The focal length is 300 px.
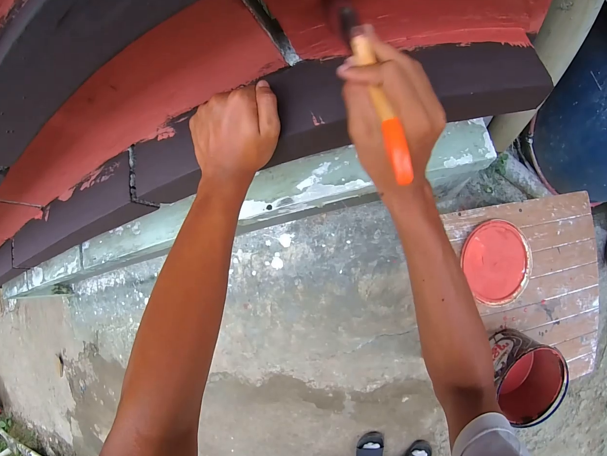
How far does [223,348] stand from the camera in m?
1.196

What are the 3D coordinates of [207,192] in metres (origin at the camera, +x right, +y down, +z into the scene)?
(-0.098, -0.038, 0.297)

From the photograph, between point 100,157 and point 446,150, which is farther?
point 446,150

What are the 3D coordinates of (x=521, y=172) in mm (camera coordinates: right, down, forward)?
(805, -220, 869)

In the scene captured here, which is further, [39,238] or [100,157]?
[39,238]

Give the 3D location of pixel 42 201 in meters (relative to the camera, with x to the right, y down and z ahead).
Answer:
(-0.571, -0.076, 0.472)

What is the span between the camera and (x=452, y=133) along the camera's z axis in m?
0.532

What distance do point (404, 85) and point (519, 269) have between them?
0.542 meters

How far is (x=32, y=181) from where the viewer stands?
39.3 cm

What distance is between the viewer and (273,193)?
24.71 inches

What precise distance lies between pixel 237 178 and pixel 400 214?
16.6 cm

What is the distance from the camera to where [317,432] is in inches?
40.13

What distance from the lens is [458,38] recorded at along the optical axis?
0.275 meters

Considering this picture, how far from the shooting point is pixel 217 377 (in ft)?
3.922

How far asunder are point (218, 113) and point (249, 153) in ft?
0.182

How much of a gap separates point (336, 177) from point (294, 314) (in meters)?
0.683

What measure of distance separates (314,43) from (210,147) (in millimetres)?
171

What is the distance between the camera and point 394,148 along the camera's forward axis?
0.687 ft

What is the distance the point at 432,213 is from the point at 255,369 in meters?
1.102

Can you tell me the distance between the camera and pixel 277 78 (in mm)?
339
